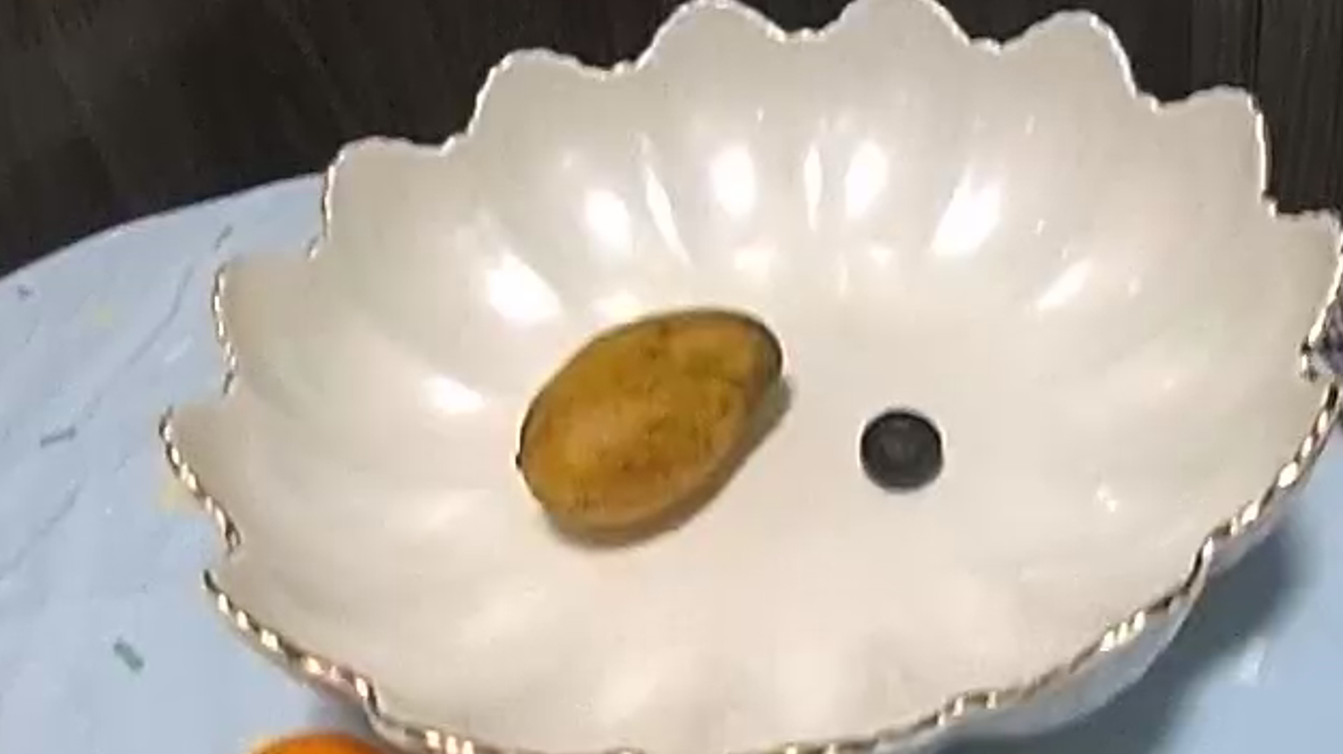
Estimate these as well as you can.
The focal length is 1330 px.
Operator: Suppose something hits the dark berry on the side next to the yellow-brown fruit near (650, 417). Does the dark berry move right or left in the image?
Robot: right
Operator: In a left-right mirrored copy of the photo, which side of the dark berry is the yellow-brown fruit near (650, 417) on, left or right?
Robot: right
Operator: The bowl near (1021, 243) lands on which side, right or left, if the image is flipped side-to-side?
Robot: left
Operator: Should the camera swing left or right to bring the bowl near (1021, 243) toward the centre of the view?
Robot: right
